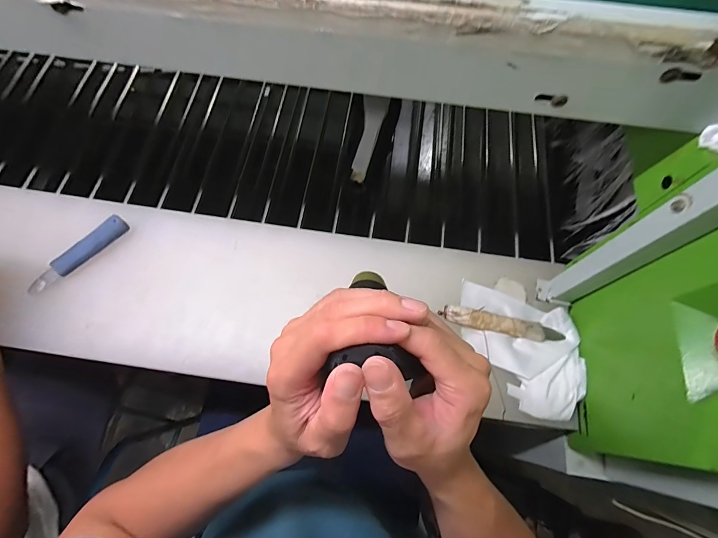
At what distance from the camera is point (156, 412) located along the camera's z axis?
3.736 ft

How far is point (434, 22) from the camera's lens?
280 mm

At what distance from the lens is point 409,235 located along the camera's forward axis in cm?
62.8

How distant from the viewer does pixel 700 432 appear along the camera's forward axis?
30.6cm

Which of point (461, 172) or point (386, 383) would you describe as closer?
point (386, 383)

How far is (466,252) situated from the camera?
61.7 centimetres

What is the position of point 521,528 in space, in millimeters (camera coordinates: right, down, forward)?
(152, 241, 329)

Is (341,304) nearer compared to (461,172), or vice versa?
(341,304)

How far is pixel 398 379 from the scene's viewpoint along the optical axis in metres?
0.209

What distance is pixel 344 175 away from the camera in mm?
652

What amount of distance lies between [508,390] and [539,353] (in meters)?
0.068

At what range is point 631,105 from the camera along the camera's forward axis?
12.43 inches

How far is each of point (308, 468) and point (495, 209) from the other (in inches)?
20.71

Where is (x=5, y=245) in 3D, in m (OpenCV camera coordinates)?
(-0.641, -0.042, 0.641)

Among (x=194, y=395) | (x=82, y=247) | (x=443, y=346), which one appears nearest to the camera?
(x=443, y=346)

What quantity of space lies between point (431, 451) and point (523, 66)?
31.6 cm

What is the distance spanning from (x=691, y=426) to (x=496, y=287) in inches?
10.23

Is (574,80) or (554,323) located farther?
(554,323)

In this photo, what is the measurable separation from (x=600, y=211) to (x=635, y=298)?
14.8cm

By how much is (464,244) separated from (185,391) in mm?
1049

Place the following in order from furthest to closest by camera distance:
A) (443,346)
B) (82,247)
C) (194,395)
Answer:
(194,395)
(82,247)
(443,346)

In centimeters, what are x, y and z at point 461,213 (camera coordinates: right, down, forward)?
(18.9, -10.2, 65.0)

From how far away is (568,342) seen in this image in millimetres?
488
